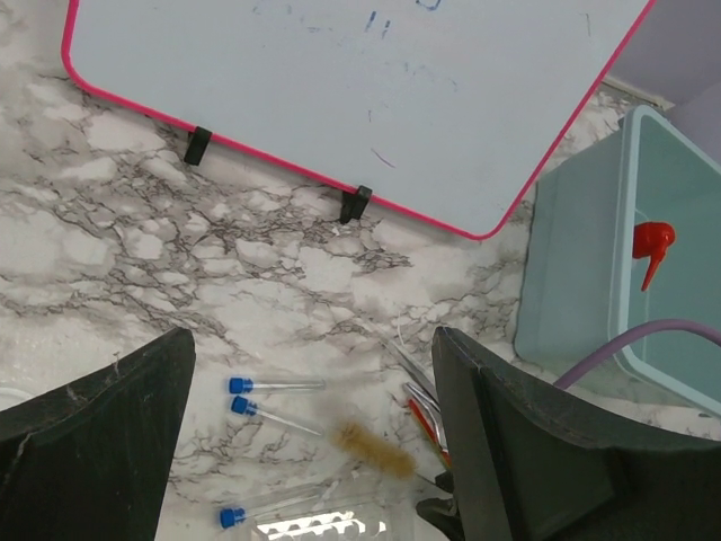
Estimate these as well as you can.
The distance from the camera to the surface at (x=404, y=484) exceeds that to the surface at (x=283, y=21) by 8 cm.
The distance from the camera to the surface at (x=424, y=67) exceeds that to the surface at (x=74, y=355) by 7 cm.
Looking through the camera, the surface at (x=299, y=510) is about 40 cm away.
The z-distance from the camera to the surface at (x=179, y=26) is 35 cm.
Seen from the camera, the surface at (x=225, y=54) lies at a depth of 37 cm.
